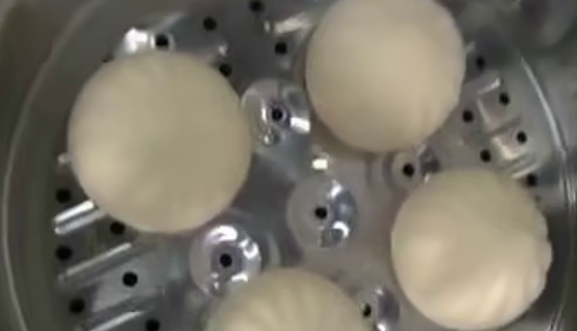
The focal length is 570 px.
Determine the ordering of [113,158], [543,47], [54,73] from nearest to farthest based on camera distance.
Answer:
[113,158], [54,73], [543,47]

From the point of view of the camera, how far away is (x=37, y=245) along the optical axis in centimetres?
23.7

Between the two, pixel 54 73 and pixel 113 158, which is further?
pixel 54 73

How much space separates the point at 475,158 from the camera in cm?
29.4

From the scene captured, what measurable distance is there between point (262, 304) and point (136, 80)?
4.08 inches

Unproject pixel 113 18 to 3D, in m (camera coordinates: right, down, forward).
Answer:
(-0.080, -0.067, 0.264)

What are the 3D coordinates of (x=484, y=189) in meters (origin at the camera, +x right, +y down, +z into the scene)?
(0.086, 0.011, 0.251)

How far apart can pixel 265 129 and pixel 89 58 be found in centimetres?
8.6

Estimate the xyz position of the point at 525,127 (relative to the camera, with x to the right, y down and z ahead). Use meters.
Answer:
(0.124, -0.019, 0.300)

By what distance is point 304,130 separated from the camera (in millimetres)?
273

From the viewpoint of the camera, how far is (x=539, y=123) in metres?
0.299

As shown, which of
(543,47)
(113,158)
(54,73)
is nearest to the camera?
(113,158)

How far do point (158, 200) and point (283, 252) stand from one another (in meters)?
0.068

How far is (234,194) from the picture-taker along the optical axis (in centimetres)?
24.1

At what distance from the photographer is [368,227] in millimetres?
273

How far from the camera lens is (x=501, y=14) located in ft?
0.966

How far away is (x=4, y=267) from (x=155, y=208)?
0.063m

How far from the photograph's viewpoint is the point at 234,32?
27.8 centimetres

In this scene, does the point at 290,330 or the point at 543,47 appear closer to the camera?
the point at 290,330

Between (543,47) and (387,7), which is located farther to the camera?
(543,47)

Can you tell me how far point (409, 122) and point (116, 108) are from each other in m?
0.125

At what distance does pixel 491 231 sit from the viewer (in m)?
0.241

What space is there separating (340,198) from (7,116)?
148 millimetres
